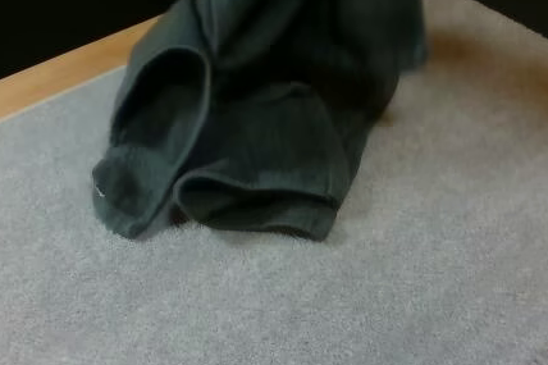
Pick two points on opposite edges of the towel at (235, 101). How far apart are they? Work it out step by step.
Real span: about 21.5 cm
Edges: (115, 101), (389, 101)
Apparent span = 389 - 115 = 274 px
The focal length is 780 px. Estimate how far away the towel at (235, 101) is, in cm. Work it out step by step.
Depth = focal length * real span / apparent span = 780 * 21.5 / 274 = 61.2 cm
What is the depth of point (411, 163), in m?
0.601
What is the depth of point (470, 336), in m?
0.493
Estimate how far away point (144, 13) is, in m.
0.753
